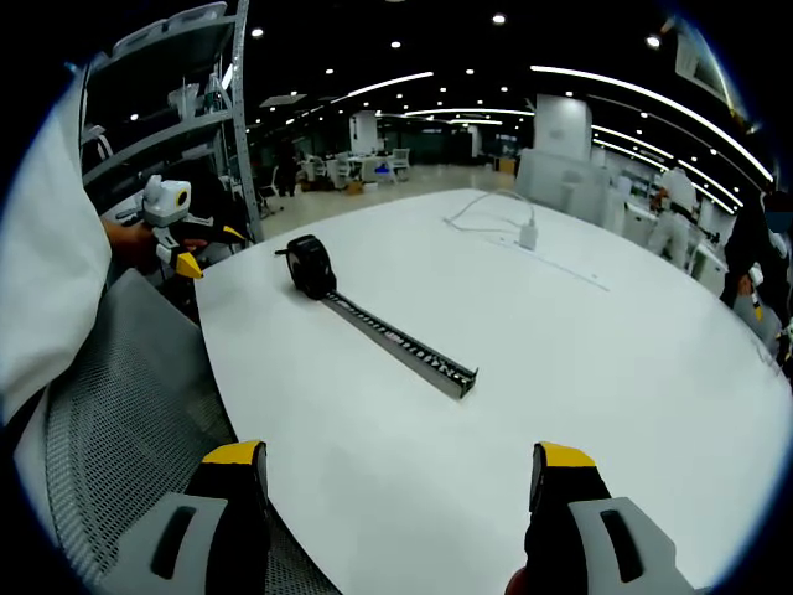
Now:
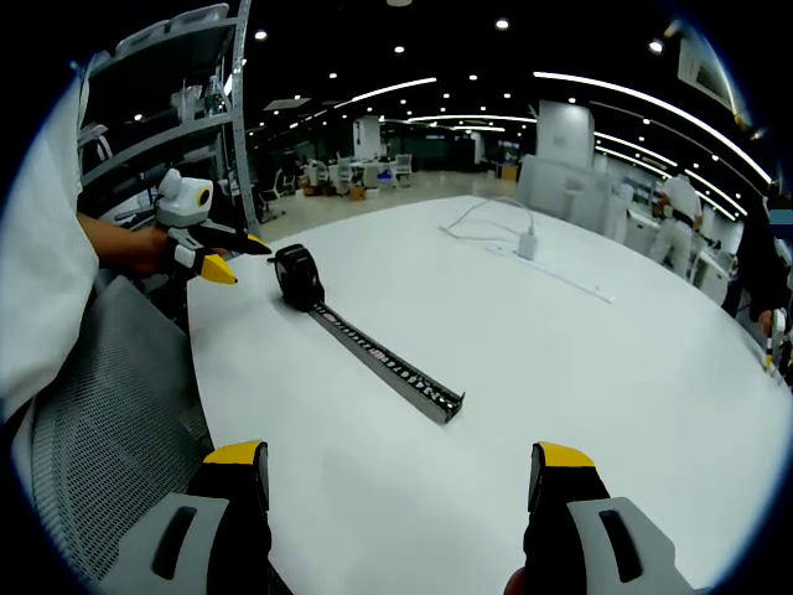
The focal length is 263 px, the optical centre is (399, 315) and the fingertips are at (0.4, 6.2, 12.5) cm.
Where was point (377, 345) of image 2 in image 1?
[391, 328]
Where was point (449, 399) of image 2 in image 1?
[463, 375]
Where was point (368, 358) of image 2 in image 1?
[384, 341]
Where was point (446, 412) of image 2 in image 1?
[461, 387]
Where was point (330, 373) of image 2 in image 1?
[347, 356]
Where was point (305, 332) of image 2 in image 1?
[319, 319]
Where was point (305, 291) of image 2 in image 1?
[318, 280]
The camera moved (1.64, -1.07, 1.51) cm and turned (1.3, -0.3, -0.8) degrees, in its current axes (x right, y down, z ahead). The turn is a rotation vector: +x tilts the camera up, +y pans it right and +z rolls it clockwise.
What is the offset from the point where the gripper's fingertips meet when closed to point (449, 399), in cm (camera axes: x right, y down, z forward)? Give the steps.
Match in image 1: (463, 375)
Lens distortion: small
Corrected for the turn = (463, 375) rotated by (-1.3, 0.3, 0.8) degrees = (464, 382)
Parallax in y = 382 - 399 = -17 px
Pixels from centre = 382 - 315 = 67 px
Depth = (focal length * move down - pixels from centre * move ahead) / parallax = (263 * (-1.07) - 67 * 1.51) / (-17) = (-281.41 - 101.17) / (-17) = -382.58 / (-17) = 22.5 cm
Right of the camera ≈ 4.5 cm
Down from the camera ≈ 7.5 cm
Offset = (right, down, depth) - fingertips = (4.5, 7.5, 22.5) - (0.4, 6.2, 12.5) = (4.1, 1.3, 10.0) cm
Between the fingers? no
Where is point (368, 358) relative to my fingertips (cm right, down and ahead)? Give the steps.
Match in image 1: (384, 341)
Lens distortion: small
Corrected for the turn = (384, 341) rotated by (-1.3, 0.3, 0.8) degrees = (385, 347)
Parallax in x = 385 - 368 = 17 px
Pixels from centre = 385 - 399 = -14 px
Depth = (focal length * move right - pixels from centre * move ahead) / parallax = (263 * 1.64 - (-14) * 1.51) / 17 = (431.32 - (-21.14)) / 17 = 452.46 / 17 = 26.6 cm
Right of the camera ≈ -3.2 cm
Down from the camera ≈ 4.5 cm
Offset = (right, down, depth) - fingertips = (-3.2, 4.5, 26.6) - (0.4, 6.2, 12.5) = (-3.6, -1.7, 14.1) cm
Between the fingers? no
